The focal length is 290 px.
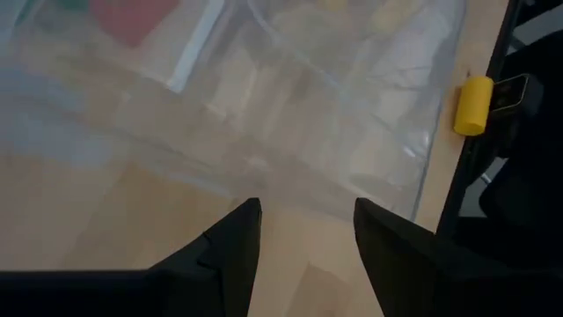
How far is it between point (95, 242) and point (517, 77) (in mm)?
442

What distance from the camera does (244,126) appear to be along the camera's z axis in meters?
0.258

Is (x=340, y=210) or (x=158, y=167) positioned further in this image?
(x=340, y=210)

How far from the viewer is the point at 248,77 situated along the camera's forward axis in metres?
0.265

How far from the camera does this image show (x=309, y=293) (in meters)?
0.256

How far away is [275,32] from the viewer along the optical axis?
280 millimetres

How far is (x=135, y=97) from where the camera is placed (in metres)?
0.232

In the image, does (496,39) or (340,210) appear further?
(496,39)

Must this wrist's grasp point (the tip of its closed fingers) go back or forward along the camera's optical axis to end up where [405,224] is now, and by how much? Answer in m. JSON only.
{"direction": "back", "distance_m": 0.029}

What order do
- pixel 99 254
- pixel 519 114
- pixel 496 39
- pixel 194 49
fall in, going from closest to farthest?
pixel 99 254 → pixel 194 49 → pixel 519 114 → pixel 496 39

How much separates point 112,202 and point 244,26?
0.193m

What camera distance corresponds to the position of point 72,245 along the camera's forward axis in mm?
205

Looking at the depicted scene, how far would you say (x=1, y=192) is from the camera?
197 millimetres

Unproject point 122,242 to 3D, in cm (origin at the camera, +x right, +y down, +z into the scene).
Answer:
(-12.3, 6.2, 21.5)

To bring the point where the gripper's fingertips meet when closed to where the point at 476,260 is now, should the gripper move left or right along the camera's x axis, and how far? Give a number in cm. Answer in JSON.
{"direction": "right", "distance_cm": 3.3}

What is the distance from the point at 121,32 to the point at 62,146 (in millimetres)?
104

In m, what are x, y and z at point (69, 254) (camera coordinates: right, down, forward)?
(-0.155, 0.067, 0.204)

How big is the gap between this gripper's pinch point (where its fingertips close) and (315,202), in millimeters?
163

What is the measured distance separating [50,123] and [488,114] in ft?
1.390

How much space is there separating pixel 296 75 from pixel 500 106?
234mm

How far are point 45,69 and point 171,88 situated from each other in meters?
0.091

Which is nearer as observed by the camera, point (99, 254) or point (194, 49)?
point (99, 254)

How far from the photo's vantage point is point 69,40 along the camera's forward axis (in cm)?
22.2

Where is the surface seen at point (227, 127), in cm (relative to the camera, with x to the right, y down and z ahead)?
(-5.0, -3.0, 25.3)

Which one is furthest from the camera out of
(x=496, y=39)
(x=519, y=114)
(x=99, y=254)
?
(x=496, y=39)

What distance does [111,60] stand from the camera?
0.755 ft

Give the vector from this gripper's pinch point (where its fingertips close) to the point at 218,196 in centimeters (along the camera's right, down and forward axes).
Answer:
(-6.6, 1.1, 13.3)
